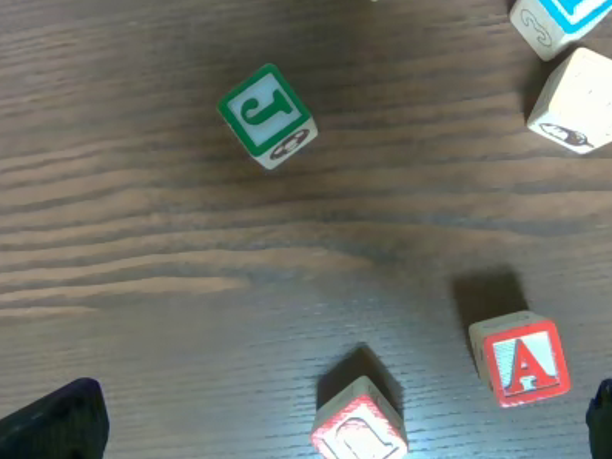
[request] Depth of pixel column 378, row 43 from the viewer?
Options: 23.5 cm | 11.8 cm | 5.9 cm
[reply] 23.5 cm
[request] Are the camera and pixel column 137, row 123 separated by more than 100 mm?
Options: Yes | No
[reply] Yes
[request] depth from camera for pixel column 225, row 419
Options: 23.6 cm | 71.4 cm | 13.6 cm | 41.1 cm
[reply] 23.6 cm
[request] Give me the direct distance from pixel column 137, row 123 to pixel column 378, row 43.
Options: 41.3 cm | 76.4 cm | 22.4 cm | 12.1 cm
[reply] 12.1 cm
